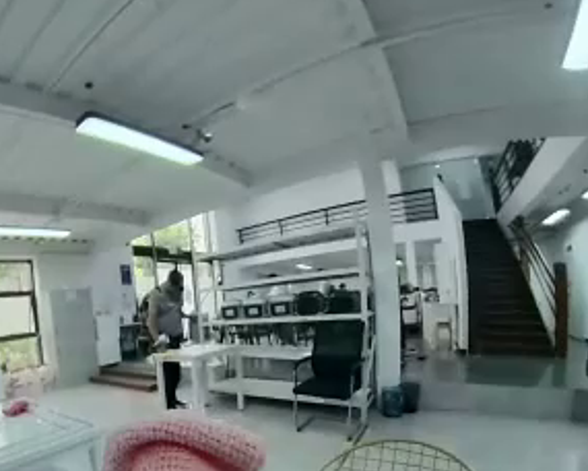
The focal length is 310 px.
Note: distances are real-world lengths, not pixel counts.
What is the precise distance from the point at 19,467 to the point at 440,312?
6035 millimetres

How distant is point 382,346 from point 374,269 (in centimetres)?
78.7

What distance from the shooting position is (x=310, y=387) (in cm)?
262.4

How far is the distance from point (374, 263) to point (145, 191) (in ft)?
9.533

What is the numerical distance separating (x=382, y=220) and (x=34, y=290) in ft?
17.738

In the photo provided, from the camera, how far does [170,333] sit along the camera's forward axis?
3.048 m

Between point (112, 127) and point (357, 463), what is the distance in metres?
2.979

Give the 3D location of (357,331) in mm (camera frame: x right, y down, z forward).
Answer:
(616, 837, 2938)

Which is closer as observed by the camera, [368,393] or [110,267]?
[368,393]

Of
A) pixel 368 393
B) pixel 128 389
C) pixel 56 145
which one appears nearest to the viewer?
pixel 56 145

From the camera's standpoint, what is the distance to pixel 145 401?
3250 millimetres

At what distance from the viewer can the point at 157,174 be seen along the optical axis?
3589 millimetres

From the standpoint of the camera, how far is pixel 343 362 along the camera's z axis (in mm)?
2762

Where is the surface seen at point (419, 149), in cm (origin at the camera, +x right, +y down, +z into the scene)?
(132.3, -91.8, 360.3)

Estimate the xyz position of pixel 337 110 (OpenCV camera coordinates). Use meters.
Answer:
(0.431, -1.145, 3.160)

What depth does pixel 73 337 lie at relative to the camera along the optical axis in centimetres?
421.7

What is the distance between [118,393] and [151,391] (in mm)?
519

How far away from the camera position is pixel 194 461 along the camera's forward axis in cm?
7.6

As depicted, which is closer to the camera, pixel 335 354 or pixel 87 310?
pixel 335 354

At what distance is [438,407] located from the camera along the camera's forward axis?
307.0 cm

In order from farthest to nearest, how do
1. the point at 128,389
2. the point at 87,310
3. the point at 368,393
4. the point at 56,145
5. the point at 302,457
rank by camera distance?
the point at 87,310 → the point at 128,389 → the point at 368,393 → the point at 56,145 → the point at 302,457

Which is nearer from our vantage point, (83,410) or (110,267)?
(83,410)

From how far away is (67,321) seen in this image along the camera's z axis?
4203 mm
